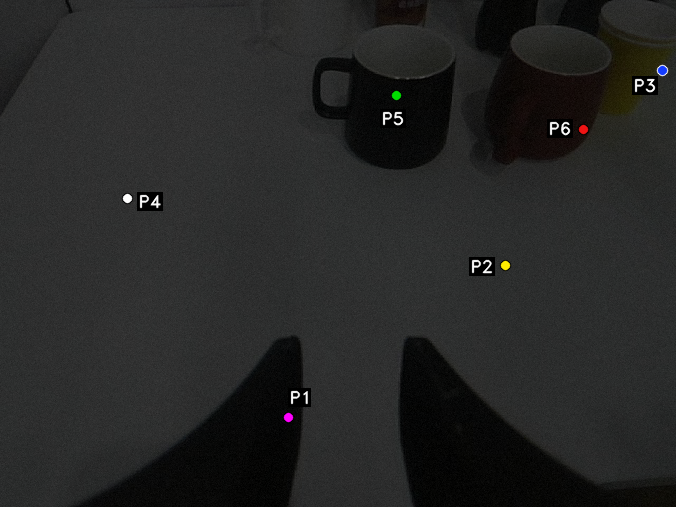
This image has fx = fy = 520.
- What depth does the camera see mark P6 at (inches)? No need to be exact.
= 16
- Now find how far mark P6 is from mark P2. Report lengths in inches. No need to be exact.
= 6
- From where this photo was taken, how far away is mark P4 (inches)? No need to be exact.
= 16
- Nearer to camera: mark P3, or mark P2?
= mark P2
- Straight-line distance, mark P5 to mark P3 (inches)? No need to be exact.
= 14
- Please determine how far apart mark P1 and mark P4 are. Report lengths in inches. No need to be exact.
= 14
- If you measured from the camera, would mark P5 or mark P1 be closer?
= mark P1
